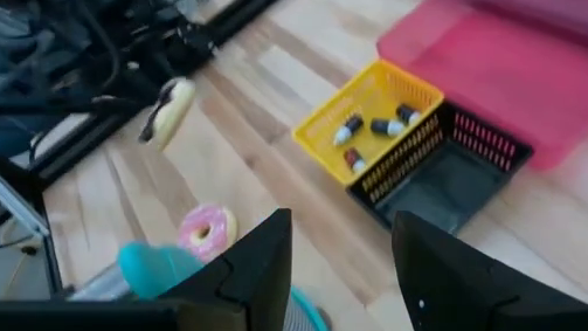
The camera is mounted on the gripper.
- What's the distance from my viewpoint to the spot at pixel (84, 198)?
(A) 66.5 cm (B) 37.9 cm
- (A) 66.5 cm
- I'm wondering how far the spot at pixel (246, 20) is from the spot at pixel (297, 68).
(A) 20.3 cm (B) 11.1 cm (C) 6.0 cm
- (A) 20.3 cm
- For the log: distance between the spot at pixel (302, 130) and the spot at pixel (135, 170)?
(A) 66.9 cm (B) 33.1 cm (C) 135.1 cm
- (B) 33.1 cm
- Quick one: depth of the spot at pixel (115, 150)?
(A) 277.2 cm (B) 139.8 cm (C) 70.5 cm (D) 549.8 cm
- (C) 70.5 cm
